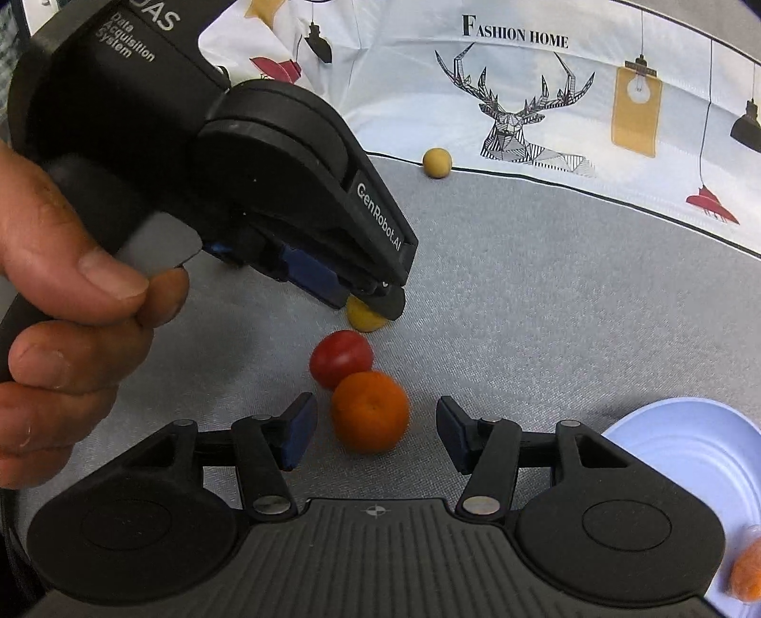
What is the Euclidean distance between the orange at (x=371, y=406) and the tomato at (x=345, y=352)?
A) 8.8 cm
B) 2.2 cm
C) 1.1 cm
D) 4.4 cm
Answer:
D
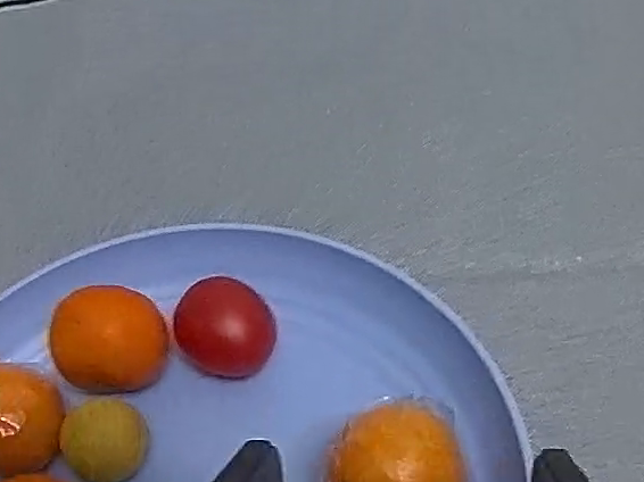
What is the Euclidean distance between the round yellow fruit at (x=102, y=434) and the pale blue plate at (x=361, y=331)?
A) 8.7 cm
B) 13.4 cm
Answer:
A
